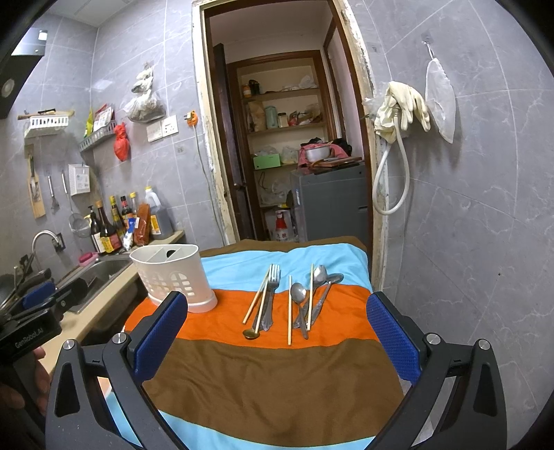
[request] Depth ordering question: the white slotted utensil caddy @ (173, 277) in front of the point @ (272, 294) relative to the camera?
[reply] Yes
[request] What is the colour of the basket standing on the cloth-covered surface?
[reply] The basket is white.
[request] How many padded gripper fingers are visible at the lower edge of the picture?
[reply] Two padded gripper fingers are visible.
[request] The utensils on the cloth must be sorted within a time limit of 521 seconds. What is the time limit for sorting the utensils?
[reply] The time limit is 521 seconds.
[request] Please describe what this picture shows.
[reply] The picture shows a tiled kitchen in which a gripper faces a cloth-covered surface holding a basket and assorted utensils, with a sink and bottles to the left and an open doorway behind.
